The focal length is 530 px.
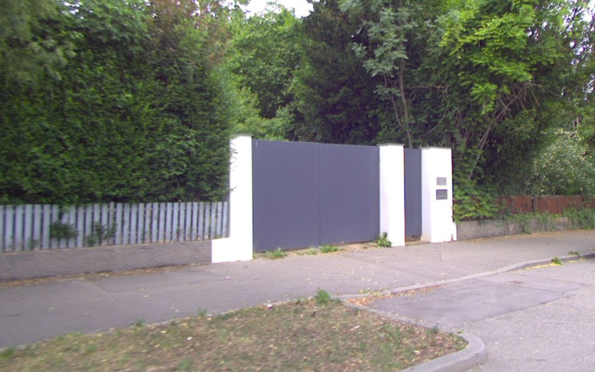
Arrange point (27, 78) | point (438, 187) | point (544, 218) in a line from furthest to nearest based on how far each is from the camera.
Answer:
1. point (544, 218)
2. point (438, 187)
3. point (27, 78)

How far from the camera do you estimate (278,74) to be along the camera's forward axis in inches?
694

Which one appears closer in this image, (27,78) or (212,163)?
(27,78)

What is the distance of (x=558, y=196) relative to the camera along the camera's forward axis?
15.7 m

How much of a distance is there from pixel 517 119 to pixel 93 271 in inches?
381

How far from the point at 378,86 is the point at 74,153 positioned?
887cm

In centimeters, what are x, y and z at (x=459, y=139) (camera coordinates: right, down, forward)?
(403, -112, 1297)

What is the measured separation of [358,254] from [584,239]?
6.86 metres

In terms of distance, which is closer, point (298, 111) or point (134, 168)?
point (134, 168)

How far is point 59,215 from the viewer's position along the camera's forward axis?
24.2 feet

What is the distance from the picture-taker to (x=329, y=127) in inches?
610

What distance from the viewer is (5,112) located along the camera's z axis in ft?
22.4

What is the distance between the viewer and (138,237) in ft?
26.5

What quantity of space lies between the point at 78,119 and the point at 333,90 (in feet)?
28.8

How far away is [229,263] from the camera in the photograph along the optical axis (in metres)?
8.68

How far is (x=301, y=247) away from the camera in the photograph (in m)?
10.3

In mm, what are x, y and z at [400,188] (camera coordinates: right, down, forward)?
(2266, 61, 11473)

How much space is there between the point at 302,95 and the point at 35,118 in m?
8.80

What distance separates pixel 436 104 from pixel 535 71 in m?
2.43

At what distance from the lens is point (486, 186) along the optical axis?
44.9ft

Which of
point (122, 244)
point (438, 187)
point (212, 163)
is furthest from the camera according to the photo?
point (438, 187)

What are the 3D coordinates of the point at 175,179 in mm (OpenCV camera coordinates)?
(-1856, -91, 8331)
